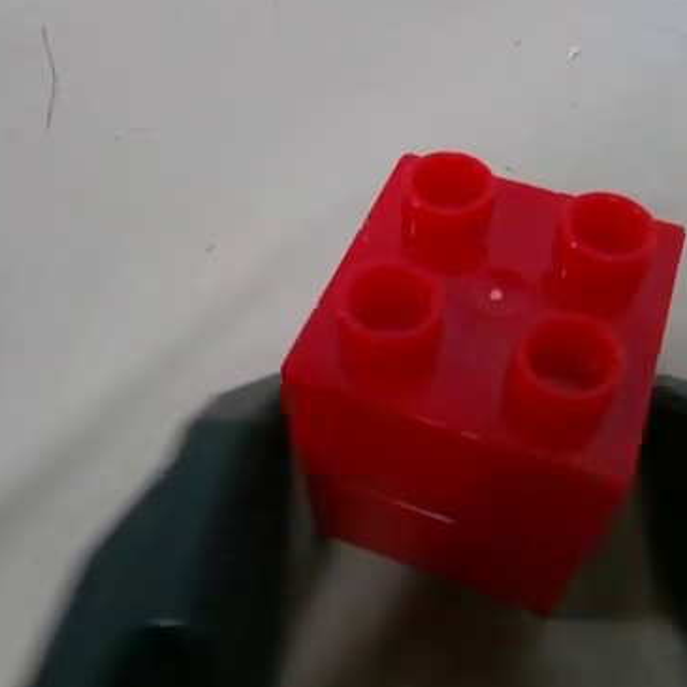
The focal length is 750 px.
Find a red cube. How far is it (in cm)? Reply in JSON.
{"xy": [469, 369], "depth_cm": 7.2}
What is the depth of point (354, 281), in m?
0.07
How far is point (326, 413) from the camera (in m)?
0.07
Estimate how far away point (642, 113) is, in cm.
14.0
